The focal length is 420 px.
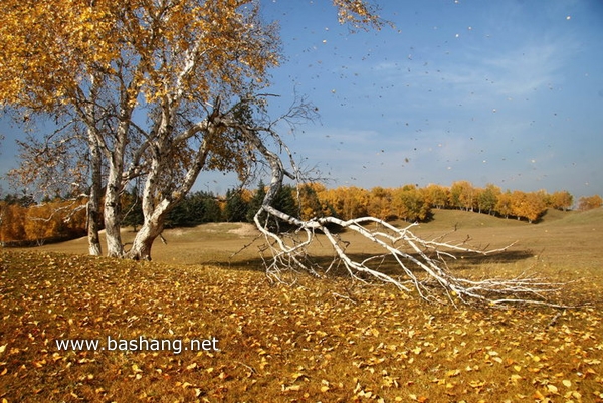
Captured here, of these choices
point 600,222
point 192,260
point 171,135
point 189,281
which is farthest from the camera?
point 600,222

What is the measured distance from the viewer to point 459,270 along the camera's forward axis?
19.1 metres

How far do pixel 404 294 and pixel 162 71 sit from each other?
10187 mm

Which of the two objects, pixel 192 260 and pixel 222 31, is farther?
pixel 192 260

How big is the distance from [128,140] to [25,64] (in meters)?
5.29

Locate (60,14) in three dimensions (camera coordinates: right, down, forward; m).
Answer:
(-7.44, -5.77, 12.91)

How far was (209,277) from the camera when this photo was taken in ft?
42.0

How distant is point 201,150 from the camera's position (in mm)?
15312

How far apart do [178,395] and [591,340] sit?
271 inches

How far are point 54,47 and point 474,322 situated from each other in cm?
1398

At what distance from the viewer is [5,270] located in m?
10.4

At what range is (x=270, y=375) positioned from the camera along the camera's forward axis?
6102 millimetres

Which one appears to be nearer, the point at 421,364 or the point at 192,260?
the point at 421,364

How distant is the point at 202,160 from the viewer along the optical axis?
1551 centimetres

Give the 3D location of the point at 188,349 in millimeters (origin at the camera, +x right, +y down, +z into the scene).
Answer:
(-1848, 2415, 6832)

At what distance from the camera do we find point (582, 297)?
11414mm

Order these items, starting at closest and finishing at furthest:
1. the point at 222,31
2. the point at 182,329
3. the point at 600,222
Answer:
the point at 182,329 < the point at 222,31 < the point at 600,222

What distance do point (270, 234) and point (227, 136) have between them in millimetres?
7354

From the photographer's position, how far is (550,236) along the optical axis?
39.0 metres

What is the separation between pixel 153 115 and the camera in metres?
17.0

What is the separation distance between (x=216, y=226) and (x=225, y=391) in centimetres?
5940

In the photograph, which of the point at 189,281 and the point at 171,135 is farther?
the point at 171,135

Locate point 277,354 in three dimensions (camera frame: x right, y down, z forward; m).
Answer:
(-0.39, 2.51, 6.87)
